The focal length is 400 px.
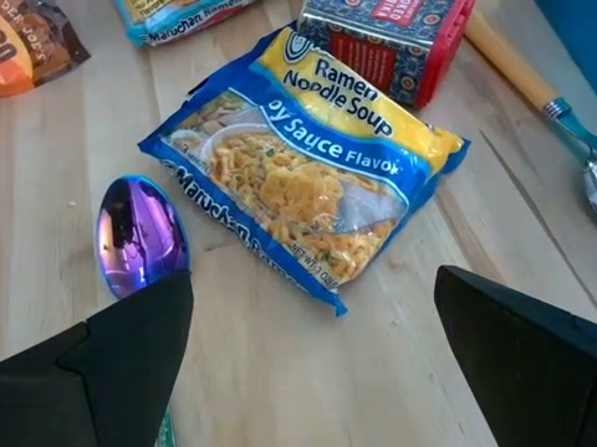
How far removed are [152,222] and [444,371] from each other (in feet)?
0.476

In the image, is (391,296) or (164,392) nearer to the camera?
(164,392)

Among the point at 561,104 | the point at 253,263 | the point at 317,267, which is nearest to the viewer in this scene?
the point at 317,267

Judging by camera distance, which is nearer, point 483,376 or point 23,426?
point 23,426

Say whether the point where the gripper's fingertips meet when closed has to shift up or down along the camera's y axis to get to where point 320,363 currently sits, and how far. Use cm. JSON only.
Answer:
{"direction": "down", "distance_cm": 4.3}

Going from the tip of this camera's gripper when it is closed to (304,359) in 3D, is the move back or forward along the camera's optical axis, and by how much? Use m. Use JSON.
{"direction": "forward", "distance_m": 0.070}

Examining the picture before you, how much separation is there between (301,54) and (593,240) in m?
0.172

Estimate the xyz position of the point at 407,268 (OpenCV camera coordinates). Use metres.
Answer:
(0.052, 0.022, 0.197)

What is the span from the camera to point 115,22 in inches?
11.45

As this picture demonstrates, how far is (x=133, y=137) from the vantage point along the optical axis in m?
0.241

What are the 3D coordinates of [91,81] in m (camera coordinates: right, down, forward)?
(-0.138, -0.095, 0.264)

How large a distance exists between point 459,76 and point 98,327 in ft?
0.824

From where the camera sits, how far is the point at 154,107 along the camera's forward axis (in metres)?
0.252

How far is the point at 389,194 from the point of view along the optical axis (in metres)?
0.179

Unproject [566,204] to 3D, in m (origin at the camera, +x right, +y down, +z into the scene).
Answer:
(0.137, -0.010, 0.209)

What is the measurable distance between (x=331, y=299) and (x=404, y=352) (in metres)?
0.042

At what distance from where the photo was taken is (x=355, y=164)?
0.185m

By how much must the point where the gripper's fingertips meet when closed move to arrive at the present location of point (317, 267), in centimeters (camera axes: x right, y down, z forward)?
(0.1, 0.1, 6.6)

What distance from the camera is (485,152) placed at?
0.226 meters

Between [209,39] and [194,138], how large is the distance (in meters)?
0.113

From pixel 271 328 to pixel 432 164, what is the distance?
106 mm

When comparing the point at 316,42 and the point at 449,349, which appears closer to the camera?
the point at 449,349

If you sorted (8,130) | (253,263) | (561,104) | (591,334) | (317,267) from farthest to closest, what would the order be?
(8,130)
(561,104)
(253,263)
(317,267)
(591,334)

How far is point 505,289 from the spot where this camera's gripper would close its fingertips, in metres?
0.043

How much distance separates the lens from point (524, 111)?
0.237m

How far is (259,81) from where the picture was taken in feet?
0.734

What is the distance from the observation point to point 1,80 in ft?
0.816
